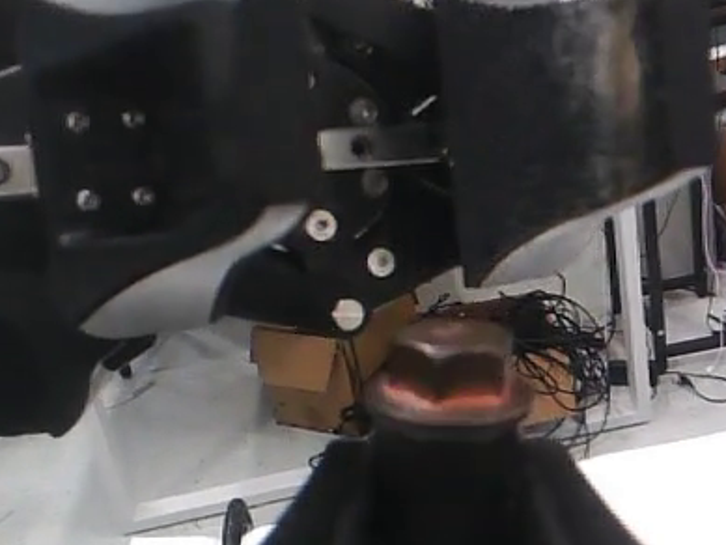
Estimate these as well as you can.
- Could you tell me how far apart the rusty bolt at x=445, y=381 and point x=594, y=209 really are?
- approximately 41 mm
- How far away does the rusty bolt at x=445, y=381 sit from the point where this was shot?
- approximately 104 mm
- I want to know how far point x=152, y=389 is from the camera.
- approximately 2542 mm
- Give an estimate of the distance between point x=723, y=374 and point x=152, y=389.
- approximately 1473 mm
